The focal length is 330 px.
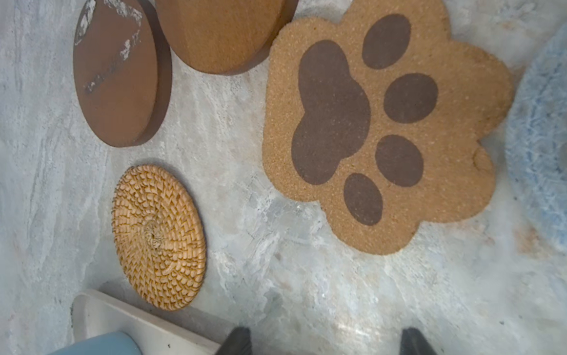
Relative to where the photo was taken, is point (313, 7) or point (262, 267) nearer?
point (313, 7)

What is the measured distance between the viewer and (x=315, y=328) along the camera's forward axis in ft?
0.644

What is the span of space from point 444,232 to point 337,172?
0.057 metres

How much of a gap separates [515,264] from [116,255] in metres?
0.294

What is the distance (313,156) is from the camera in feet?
0.564

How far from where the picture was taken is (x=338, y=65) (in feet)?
0.512

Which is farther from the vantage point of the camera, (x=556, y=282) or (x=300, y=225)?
(x=300, y=225)

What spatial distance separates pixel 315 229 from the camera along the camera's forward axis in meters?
0.186

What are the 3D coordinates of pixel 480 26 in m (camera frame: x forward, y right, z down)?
(0.122, 0.081, -0.058)

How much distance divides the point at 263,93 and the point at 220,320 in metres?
0.153

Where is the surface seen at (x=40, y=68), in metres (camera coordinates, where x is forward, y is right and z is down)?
(0.347, -0.233, -0.101)

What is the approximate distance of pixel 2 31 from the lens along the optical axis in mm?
385

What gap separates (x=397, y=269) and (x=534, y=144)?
0.267 feet

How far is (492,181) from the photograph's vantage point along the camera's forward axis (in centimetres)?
12.4

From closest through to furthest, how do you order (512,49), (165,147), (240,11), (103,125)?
(512,49)
(240,11)
(165,147)
(103,125)

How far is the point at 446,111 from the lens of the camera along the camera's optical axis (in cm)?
13.0

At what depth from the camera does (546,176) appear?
112 mm
